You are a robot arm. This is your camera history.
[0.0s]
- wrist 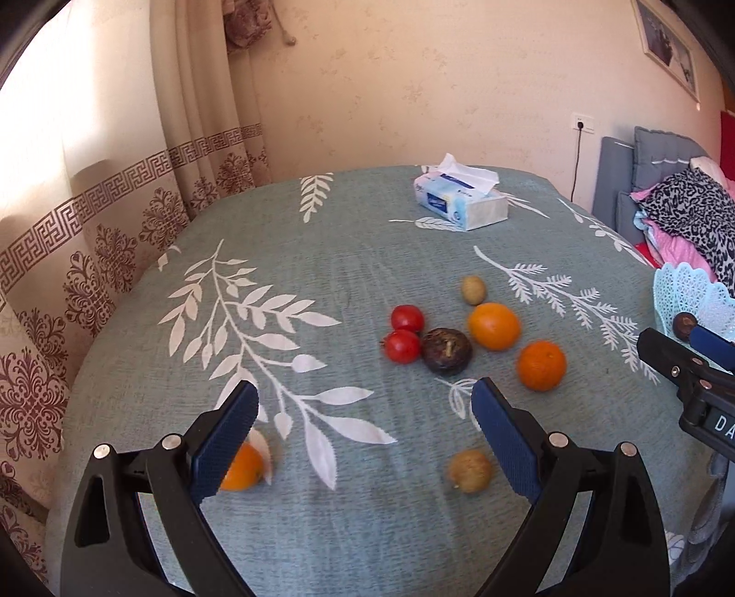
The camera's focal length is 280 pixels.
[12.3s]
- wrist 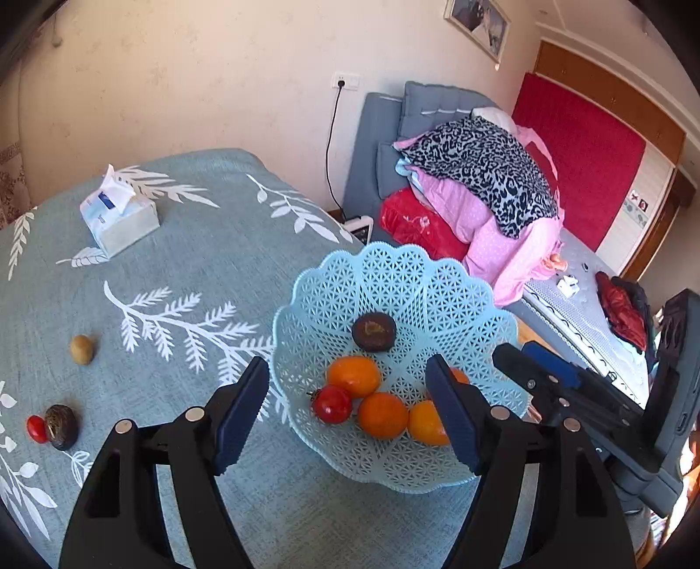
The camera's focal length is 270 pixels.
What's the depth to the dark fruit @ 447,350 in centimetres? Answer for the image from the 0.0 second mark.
19.5

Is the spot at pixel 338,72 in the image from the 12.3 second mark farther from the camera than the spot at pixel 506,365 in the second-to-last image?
Yes

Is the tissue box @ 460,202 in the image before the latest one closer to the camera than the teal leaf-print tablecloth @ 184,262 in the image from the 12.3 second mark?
No

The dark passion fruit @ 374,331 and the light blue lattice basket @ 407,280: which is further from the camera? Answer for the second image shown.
light blue lattice basket

